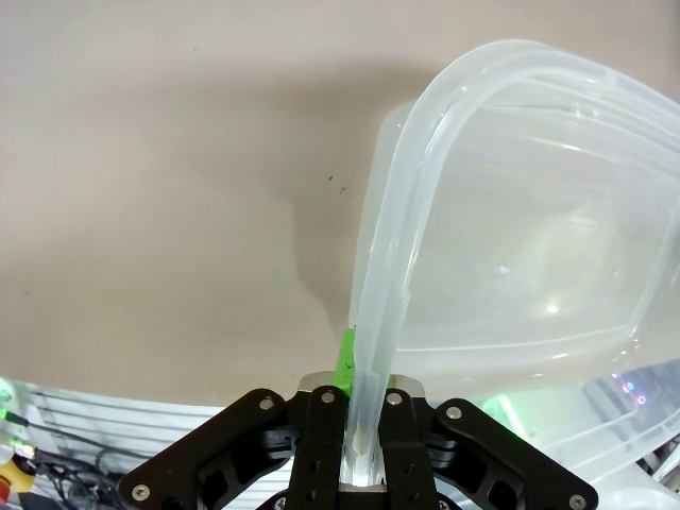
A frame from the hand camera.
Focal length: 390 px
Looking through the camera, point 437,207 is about 19 cm away.
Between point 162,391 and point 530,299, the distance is 25 cm.
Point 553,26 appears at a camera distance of 15 cm.
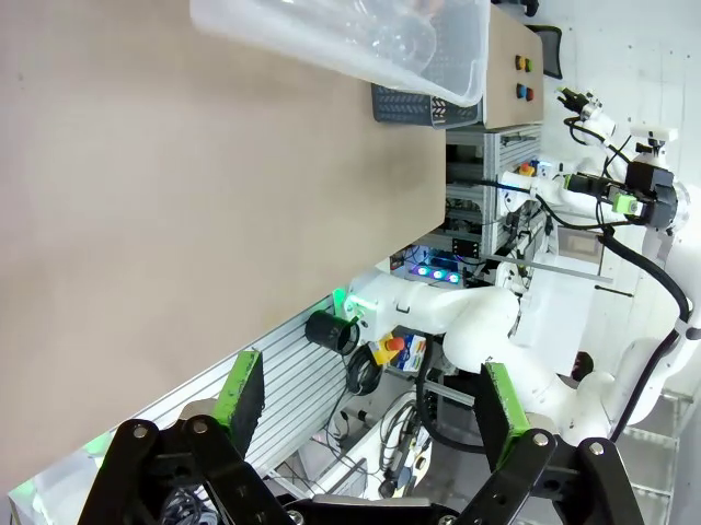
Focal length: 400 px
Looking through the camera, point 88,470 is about 47 cm away.
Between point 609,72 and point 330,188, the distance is 321 cm.
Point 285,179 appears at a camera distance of 58 cm.
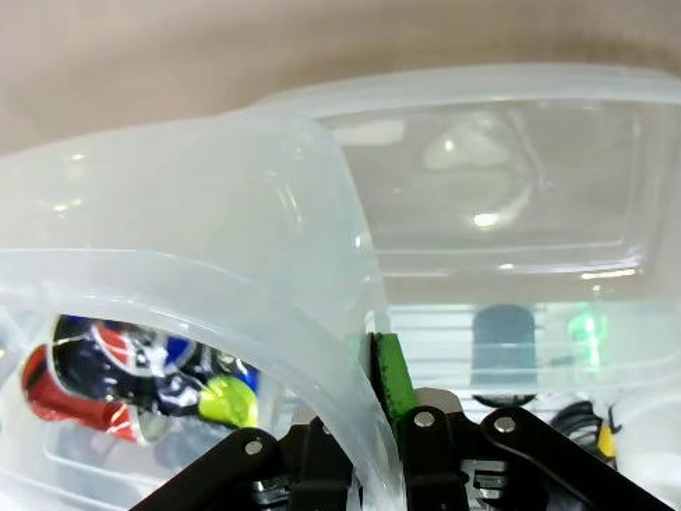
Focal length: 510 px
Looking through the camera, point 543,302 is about 40 cm away.
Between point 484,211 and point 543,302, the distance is 10 cm.
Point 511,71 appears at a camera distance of 29 cm.
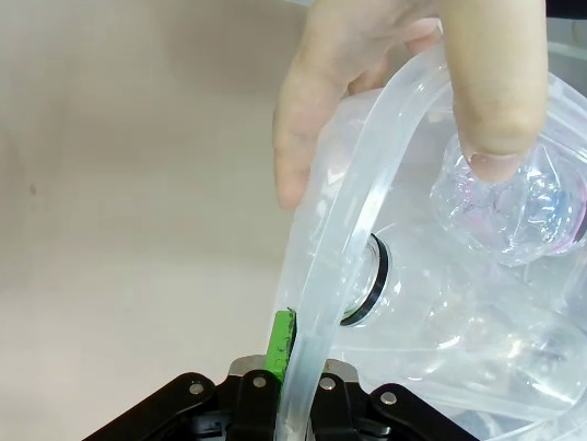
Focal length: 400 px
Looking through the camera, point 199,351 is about 38 cm away.
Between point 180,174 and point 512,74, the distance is 26 cm.
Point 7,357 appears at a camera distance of 30 cm.
